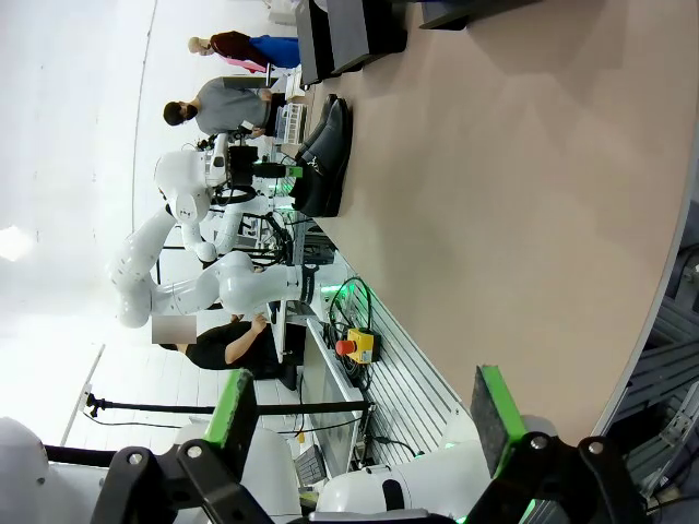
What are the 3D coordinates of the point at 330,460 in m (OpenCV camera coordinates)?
(-0.083, 0.648, 1.242)

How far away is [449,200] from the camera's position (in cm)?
45.5

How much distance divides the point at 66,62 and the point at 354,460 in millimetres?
4923

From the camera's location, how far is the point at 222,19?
3731 millimetres

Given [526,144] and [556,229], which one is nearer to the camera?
[556,229]

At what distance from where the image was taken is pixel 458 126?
43.5 cm

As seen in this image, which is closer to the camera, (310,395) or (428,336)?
(428,336)

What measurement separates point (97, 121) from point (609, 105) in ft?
15.791

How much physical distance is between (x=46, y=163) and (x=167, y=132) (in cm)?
157.3

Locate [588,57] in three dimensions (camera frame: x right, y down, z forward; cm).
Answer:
(18.6, -16.9, 24.5)

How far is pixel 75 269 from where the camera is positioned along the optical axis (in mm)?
3928

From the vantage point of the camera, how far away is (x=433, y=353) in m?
0.475

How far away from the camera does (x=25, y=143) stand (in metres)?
3.312

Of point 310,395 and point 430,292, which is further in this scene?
point 310,395

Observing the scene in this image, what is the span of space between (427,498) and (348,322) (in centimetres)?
71.7

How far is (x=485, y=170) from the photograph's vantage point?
38.7 cm

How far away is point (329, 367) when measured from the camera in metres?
1.213
